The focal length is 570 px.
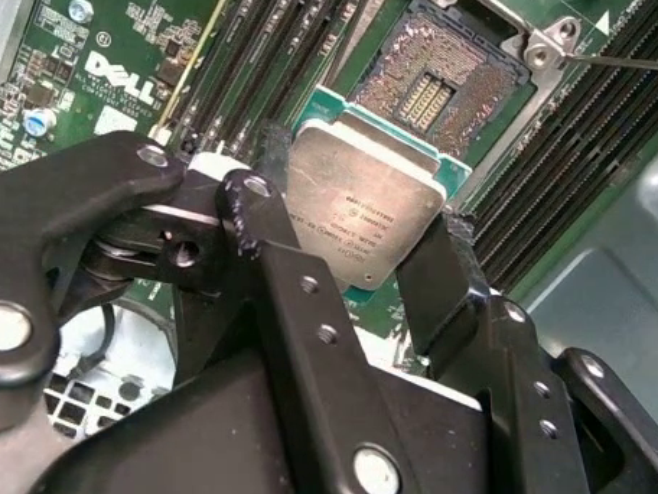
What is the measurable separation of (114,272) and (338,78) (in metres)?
0.13

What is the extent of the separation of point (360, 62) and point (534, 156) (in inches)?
3.02

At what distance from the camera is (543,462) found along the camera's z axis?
0.08 meters

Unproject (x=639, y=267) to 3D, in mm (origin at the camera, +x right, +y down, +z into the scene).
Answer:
(114, 8, 210)

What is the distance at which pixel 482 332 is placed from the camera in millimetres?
114

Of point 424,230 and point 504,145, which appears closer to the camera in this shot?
point 424,230

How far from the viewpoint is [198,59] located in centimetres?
20.0

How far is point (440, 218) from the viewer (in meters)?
0.15

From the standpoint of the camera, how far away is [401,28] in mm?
195

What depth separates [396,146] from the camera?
140 mm

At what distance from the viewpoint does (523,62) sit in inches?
7.97

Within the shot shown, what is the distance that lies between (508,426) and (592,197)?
0.17 m

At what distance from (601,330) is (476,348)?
0.12 m

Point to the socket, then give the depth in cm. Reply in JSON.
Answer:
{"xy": [435, 103], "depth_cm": 21.0}

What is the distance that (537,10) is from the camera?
7.71 inches

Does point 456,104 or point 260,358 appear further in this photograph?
point 456,104

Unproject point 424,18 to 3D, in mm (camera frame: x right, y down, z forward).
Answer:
(33, -79, 193)
